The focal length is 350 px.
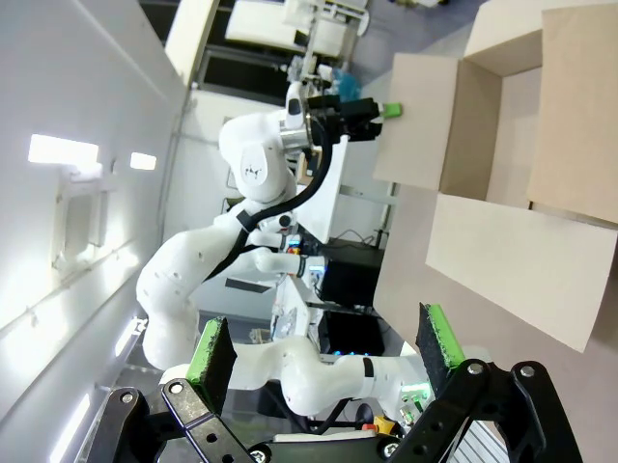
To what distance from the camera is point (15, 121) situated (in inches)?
50.41

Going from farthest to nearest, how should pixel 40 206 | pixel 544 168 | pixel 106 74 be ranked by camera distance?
pixel 106 74, pixel 40 206, pixel 544 168

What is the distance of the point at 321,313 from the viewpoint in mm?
2374

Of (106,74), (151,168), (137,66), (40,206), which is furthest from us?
(151,168)

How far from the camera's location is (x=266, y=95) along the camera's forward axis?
173.94 inches

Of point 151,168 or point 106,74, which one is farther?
point 151,168

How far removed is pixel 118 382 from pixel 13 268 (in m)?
2.164

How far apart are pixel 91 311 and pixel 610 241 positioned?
3.143 m

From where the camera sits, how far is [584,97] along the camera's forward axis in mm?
255

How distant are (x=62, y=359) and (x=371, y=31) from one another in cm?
465.5

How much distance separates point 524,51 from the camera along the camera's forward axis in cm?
41.1

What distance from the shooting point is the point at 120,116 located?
8.353ft

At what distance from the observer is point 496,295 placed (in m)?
0.387

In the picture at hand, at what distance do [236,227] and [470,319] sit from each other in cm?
47.7

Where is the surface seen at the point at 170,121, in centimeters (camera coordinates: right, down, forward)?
(-166.9, -142.1, 384.0)

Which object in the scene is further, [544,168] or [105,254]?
[105,254]

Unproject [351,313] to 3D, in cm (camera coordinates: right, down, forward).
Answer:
(29.0, 52.3, 242.0)

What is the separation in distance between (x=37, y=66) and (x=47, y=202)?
837mm

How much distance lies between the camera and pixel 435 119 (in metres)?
0.545

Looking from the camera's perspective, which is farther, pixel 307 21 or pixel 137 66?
pixel 307 21

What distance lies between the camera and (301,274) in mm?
1976

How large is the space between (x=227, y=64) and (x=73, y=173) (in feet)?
9.696

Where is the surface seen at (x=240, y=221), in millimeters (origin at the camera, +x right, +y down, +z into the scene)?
(-135, -36, 685)
